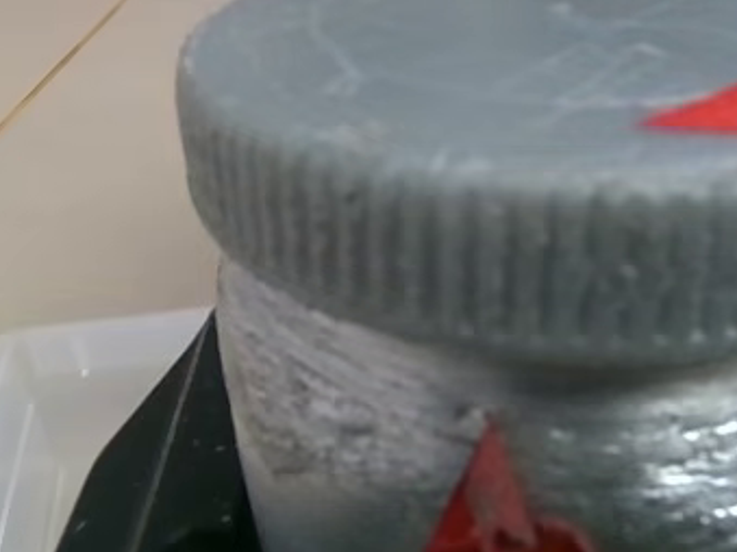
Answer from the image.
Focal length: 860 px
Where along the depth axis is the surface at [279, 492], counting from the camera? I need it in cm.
6.1
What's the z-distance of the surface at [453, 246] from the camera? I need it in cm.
5.1
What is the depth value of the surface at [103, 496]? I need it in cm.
6.5
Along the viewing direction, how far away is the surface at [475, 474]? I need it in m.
0.058
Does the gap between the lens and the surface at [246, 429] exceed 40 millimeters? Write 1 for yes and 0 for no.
1
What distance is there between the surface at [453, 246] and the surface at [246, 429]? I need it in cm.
2.2
